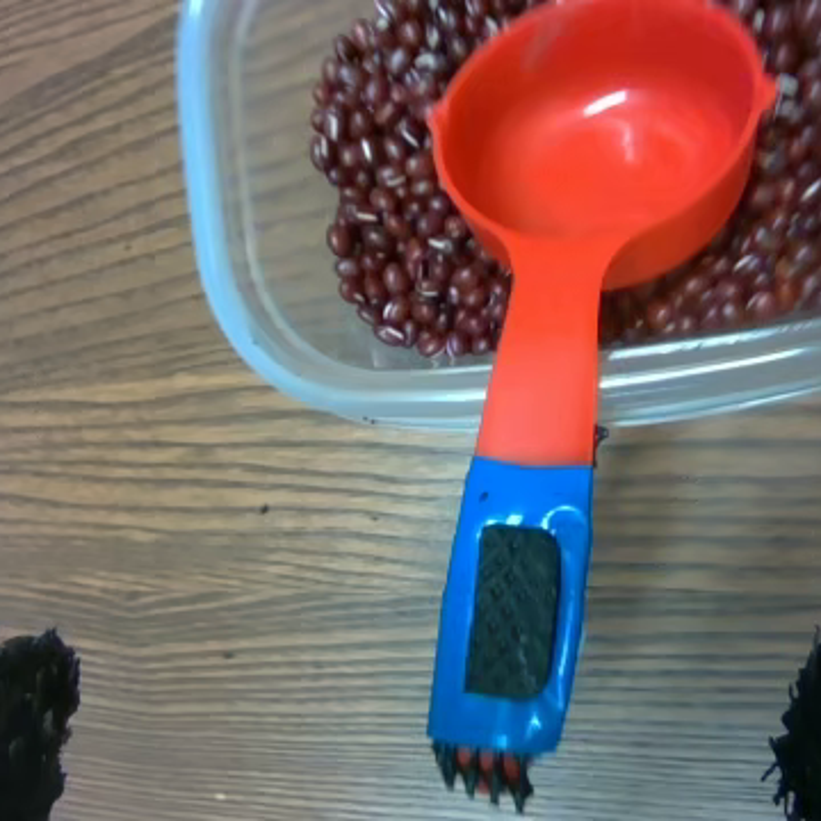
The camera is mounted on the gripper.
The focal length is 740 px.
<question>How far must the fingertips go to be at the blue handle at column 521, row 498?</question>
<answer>3.5 cm</answer>
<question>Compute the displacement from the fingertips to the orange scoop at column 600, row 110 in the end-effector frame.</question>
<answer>right: 3.6 cm, up: 6.3 cm and forward: 11.1 cm</answer>
